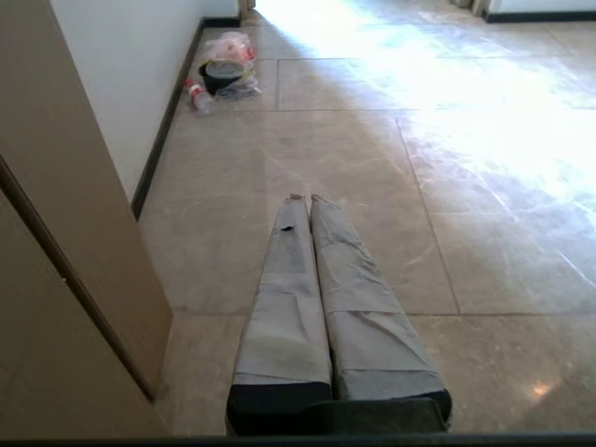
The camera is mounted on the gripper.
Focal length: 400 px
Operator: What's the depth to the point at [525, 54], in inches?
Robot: 69.7 in or so.
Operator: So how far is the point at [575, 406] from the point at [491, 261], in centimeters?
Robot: About 33.4 cm, straight-line.
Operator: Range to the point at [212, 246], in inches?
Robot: It's 38.9 in away.
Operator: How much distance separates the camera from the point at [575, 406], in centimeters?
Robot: 74.1 cm from the camera.
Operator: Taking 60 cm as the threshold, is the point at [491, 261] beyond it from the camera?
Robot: yep
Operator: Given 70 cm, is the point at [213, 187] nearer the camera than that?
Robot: nope
